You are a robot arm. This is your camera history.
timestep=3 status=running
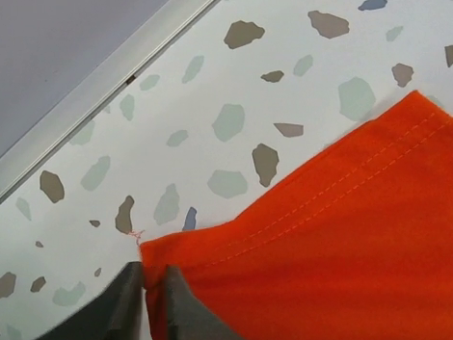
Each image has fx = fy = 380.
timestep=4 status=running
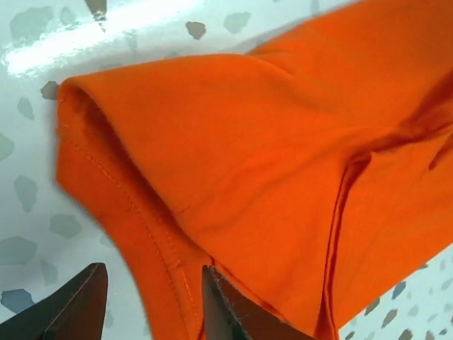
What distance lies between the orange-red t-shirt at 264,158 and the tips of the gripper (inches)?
3.9 in
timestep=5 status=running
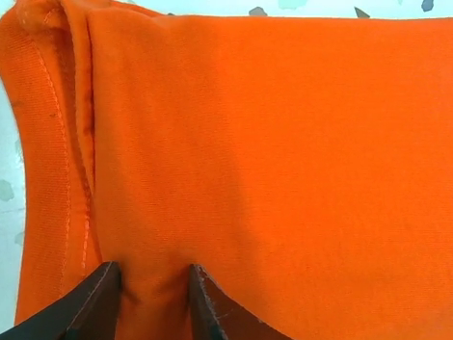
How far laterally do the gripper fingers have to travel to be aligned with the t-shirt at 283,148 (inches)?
2.1 in right
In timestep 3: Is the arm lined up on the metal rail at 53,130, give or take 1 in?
nope
